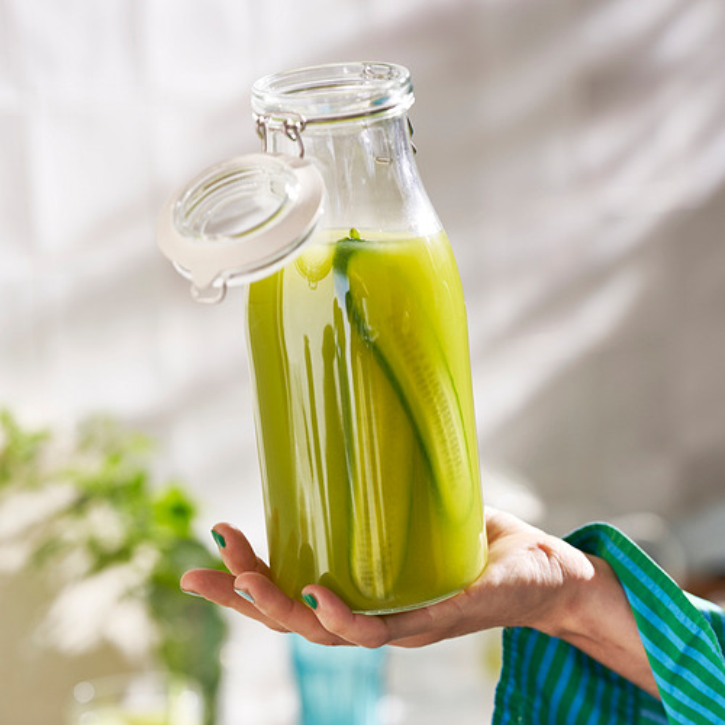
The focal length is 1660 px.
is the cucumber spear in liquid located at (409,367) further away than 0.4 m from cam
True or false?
True

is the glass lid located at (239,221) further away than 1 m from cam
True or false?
False

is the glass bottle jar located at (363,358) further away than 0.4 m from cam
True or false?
True

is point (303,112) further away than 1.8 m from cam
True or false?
False

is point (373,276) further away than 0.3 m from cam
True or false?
True

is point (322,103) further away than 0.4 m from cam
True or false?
True

